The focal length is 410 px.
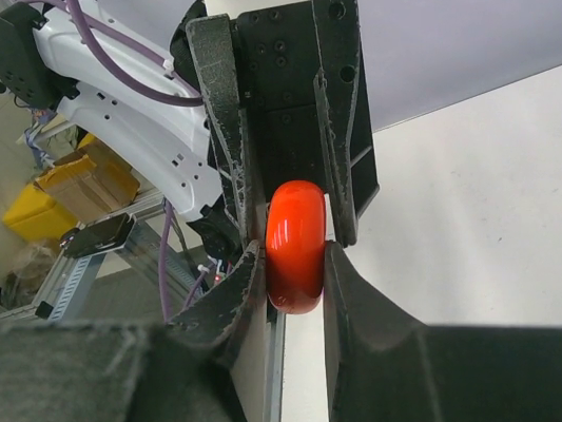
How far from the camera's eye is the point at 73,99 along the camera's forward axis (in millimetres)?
430

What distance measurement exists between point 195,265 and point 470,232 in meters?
0.426

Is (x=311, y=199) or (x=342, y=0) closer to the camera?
(x=311, y=199)

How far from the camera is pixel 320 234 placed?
0.133 metres

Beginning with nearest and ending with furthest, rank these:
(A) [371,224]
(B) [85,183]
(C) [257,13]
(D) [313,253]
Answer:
(D) [313,253]
(C) [257,13]
(A) [371,224]
(B) [85,183]

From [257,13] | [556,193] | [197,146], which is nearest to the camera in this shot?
[257,13]

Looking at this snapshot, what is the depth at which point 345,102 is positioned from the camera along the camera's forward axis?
18.1 cm

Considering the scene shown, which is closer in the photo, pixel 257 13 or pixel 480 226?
pixel 257 13

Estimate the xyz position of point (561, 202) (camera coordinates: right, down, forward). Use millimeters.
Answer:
(319, -10, 447)

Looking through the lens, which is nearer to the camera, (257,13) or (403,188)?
(257,13)

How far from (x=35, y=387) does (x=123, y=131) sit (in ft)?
1.517

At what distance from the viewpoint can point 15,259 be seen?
236.9 centimetres

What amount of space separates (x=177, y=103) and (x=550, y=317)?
0.389 m

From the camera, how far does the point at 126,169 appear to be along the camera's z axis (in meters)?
0.934

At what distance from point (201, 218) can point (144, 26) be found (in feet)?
1.230

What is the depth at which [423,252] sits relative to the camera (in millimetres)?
491

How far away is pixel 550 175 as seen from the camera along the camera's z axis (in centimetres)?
47.6

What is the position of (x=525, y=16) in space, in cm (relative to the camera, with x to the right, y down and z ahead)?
(39.5, -31.4, 63.0)

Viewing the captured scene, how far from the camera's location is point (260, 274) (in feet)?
0.356

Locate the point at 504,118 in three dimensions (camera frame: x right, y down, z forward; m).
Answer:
(0.326, -0.134, 0.576)

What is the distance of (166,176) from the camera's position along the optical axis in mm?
483

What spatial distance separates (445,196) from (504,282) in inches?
5.80

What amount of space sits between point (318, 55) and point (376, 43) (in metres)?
0.535
